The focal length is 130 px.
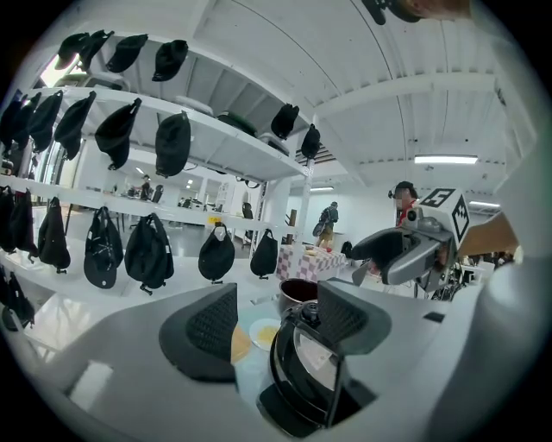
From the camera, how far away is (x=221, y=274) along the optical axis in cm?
51.8

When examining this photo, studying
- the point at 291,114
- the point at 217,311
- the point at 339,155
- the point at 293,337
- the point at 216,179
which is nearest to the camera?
the point at 217,311

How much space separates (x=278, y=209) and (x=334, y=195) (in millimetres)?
3833

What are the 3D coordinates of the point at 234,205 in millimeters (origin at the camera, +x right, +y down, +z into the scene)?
(-1515, -476, 4314)

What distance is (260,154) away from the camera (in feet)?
2.318

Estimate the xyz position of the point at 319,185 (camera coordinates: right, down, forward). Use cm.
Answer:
(159.6, -131.5, 486.5)

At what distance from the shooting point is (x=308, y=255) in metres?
1.256

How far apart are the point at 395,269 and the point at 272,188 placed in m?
1.259

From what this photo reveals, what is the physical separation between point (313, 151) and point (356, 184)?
4.047 meters

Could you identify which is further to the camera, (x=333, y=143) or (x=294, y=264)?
(x=333, y=143)

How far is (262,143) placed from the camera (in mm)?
646

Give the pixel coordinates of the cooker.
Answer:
[302, 370]

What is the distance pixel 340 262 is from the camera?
5.270ft

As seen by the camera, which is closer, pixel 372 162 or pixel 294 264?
pixel 294 264

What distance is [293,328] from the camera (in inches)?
6.72

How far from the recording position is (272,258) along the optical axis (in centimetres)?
67.1

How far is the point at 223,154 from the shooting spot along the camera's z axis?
0.806m

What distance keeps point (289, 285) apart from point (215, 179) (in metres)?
5.670
